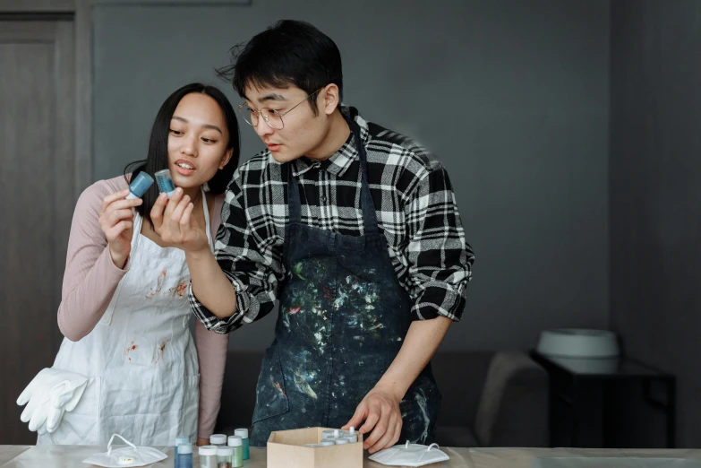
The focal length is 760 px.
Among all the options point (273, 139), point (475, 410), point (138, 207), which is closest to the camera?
point (273, 139)

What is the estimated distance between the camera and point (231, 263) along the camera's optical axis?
176 centimetres

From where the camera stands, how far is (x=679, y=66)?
2691 millimetres

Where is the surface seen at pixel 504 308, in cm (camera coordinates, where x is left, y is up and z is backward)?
(-73, -35, -361)

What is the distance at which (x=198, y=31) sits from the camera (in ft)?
11.9

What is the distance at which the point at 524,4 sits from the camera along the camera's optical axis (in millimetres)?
3584

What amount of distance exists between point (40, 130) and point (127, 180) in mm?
1894

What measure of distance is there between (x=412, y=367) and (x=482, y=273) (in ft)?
6.83

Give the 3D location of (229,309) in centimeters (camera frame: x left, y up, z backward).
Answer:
(26, -16, -165)

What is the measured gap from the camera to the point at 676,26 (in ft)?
8.99

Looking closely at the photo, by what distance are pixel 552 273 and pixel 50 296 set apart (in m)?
2.40

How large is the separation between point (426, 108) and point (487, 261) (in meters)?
0.78

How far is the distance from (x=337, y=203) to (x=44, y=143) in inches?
95.3

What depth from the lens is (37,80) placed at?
12.0 feet

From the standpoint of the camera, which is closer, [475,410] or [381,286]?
[381,286]

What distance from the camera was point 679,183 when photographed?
106 inches

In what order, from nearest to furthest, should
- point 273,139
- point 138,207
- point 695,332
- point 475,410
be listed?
point 273,139 < point 138,207 < point 695,332 < point 475,410

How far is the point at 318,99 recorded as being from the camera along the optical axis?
163cm

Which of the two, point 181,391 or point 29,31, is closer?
point 181,391

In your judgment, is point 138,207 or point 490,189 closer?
point 138,207

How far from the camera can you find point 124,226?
1.66m

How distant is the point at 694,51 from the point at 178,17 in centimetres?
227

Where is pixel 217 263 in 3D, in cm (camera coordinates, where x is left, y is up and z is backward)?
(30, -7, -174)
